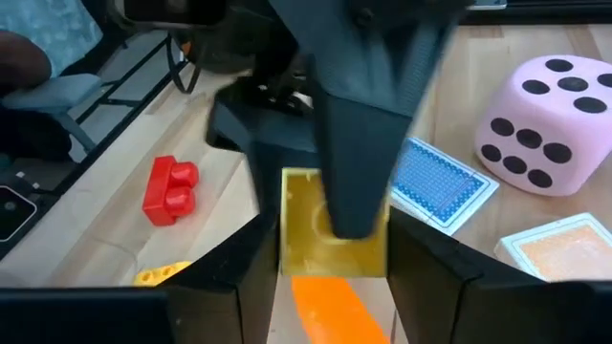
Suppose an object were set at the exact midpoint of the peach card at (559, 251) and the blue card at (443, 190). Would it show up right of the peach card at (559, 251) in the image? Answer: No.
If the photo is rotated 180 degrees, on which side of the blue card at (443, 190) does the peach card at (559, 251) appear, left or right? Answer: Left.
